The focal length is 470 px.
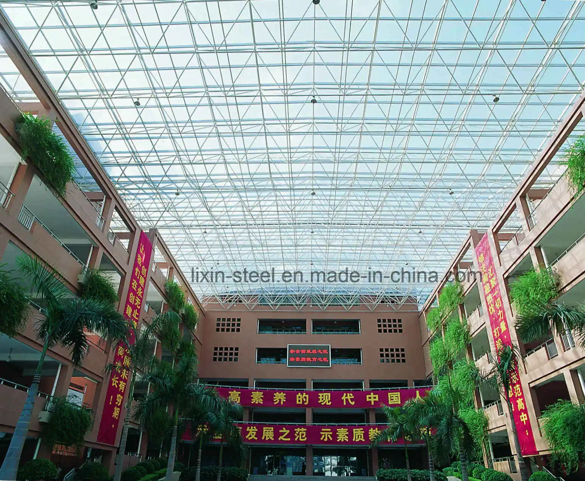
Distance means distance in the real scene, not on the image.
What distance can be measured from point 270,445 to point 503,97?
28.3 metres

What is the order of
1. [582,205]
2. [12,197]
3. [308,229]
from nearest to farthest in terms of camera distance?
[12,197]
[582,205]
[308,229]

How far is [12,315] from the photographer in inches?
499

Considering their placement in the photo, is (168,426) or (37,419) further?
(168,426)

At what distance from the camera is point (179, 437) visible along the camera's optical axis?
25047 millimetres

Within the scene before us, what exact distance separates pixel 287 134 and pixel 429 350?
67.3 ft

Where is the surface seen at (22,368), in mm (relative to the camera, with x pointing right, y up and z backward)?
(-14441, -6857, -25125)

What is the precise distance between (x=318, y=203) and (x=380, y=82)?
11.5 metres

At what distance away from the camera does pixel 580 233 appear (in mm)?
21609

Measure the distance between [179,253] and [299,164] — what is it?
15048mm

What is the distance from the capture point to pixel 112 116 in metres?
23.8

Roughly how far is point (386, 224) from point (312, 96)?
42.1ft

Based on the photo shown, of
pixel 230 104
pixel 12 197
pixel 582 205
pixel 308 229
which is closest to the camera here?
pixel 12 197

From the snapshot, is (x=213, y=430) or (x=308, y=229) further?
(x=308, y=229)

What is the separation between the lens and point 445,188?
2948 centimetres

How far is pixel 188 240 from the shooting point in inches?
1401

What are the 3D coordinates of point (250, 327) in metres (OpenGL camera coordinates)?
(-3.67, -7.73, -41.53)

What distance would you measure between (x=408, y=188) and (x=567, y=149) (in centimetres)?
856

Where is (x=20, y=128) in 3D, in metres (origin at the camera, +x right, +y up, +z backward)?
(-9.50, 3.91, -16.41)

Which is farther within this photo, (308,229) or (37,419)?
(308,229)

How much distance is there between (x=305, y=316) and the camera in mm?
42438

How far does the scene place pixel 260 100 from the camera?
2408 cm

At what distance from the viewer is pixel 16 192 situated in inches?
648
